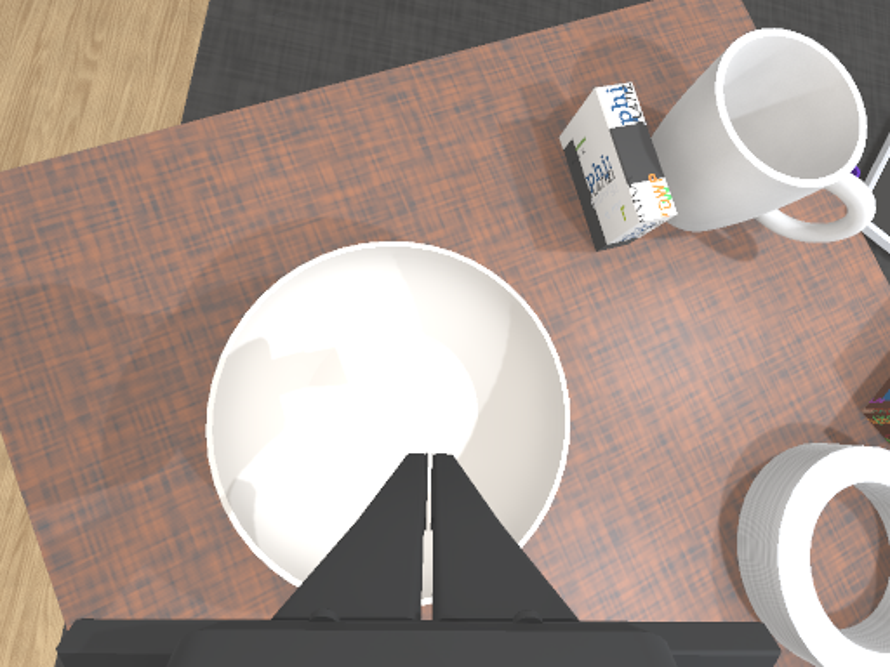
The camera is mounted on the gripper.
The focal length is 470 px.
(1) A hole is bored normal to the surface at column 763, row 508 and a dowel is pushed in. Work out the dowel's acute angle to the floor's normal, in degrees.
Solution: 90
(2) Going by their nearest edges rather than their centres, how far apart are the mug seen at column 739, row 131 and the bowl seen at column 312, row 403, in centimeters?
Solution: 11
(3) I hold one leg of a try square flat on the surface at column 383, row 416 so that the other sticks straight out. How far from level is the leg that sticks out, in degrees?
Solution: 90
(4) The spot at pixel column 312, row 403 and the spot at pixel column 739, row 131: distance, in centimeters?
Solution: 27
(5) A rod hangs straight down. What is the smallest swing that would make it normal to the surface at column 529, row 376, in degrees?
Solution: 61
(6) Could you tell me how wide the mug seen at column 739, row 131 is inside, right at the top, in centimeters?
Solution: 7
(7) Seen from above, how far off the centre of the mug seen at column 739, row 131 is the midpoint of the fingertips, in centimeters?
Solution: 22
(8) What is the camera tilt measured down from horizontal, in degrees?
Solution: 76
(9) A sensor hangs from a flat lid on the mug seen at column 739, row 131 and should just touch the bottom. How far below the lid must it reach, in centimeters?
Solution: 6
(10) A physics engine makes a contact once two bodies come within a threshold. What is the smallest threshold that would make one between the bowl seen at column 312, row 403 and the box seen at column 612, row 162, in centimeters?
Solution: 7
